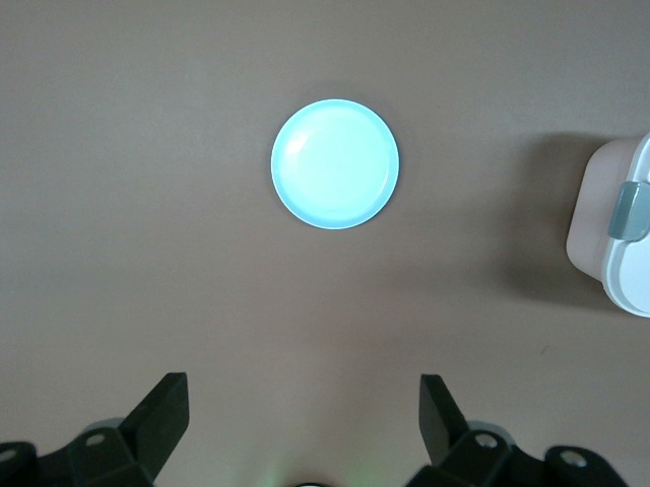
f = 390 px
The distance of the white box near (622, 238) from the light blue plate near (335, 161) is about thirty-seven centimetres.
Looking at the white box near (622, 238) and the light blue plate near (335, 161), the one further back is the light blue plate.
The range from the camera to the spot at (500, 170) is fifty-eight centimetres.
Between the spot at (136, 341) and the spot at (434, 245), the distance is fifty-one centimetres.
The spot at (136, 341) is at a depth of sixty-six centimetres.
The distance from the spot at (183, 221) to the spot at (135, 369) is twenty-eight centimetres.
